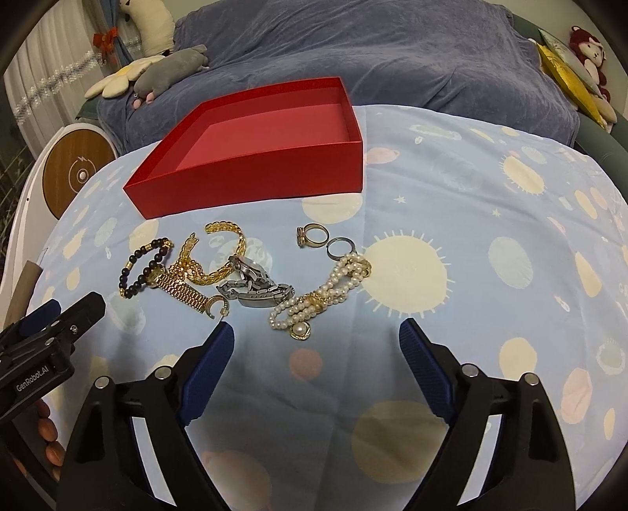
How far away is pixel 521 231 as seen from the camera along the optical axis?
0.511ft

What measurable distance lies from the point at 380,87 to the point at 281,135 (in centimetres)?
55.5

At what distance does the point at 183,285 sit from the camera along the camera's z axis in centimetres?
16.7

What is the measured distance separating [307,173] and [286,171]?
0.017 m

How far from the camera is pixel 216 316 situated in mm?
151

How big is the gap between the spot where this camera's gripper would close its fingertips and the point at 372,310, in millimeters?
36

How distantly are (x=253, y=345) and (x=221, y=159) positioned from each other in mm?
145

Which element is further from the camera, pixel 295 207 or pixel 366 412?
pixel 295 207

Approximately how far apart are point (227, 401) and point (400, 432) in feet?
0.321

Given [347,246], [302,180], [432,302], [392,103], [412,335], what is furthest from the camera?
[392,103]

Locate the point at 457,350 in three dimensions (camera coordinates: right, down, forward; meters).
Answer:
(0.085, 0.056, 0.116)

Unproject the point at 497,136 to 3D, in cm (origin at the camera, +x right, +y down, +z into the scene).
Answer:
(27.9, -18.0, 25.5)

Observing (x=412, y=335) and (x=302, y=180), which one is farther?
(x=302, y=180)

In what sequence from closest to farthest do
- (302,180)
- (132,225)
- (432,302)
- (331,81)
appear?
(432,302)
(302,180)
(132,225)
(331,81)

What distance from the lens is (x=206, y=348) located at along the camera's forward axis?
0.085 m

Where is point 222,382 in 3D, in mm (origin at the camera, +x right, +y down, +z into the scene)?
(-55, 76, 124)

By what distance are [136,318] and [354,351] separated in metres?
0.171

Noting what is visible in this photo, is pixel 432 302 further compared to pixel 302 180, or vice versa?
pixel 302 180

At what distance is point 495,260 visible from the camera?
14.6 cm

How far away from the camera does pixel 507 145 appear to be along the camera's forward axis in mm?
241

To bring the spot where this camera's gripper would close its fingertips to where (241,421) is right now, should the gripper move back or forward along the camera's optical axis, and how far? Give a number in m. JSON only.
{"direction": "back", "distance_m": 0.020}

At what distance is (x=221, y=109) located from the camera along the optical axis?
0.342m

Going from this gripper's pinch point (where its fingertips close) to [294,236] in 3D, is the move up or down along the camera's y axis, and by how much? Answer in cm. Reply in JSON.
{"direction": "up", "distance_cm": 5.1}

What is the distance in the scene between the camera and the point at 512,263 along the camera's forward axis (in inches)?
5.58

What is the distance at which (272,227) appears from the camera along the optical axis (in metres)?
0.191

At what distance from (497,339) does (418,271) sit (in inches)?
2.88

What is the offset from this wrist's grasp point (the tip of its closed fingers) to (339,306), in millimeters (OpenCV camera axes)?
(14, -5, 16)
